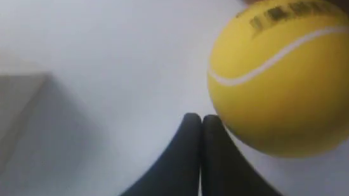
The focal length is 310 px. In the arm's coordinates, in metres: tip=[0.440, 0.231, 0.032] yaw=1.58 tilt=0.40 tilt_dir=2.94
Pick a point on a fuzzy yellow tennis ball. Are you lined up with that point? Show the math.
Fuzzy yellow tennis ball: at (291, 75)
Spot straight below the gripper: (195, 125)
Gap right in the picture ≈ 0.022 m
Gap up in the picture ≈ 0.026 m
Picture right, in the arm's axes = (cos(yaw), sin(yaw)) = (cos(1.58), sin(1.58)) = (-0.009, 1.000)
Picture up, in the arm's axes = (-sin(yaw), cos(yaw)) = (-1.000, -0.009)
Move = gap right * picture right + gap up * picture up = 0.022 * (-0.009, 1.000) + 0.026 * (-1.000, -0.009) = (-0.026, 0.022) m
New position = tip + move = (0.440, 0.231) + (-0.026, 0.022) = (0.414, 0.253) m
Length of the move = sqrt((-0.026)^2 + 0.022^2) = 0.034 m
Lined up (within 0.02 m)? 0.034 >= 0.02, so no
